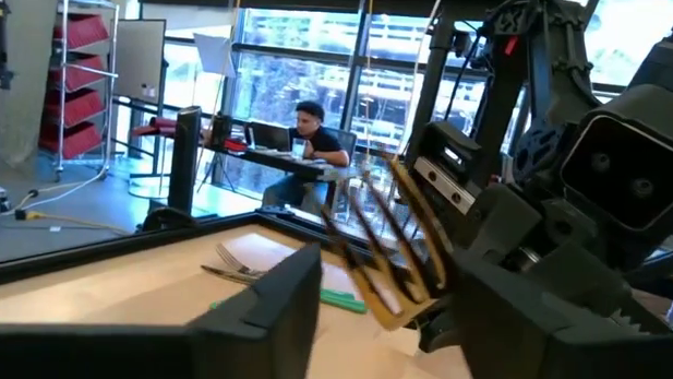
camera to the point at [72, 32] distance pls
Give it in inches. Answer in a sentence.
The distance between the lens and the point at [72, 32] is 136 inches.
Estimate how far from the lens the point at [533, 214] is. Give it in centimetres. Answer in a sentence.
Measured from the camera, the point at [533, 214] is 15 centimetres away.
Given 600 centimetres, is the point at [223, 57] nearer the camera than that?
yes
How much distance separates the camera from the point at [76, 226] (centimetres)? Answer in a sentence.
Measured from the camera, the point at [76, 226] is 280 centimetres away.
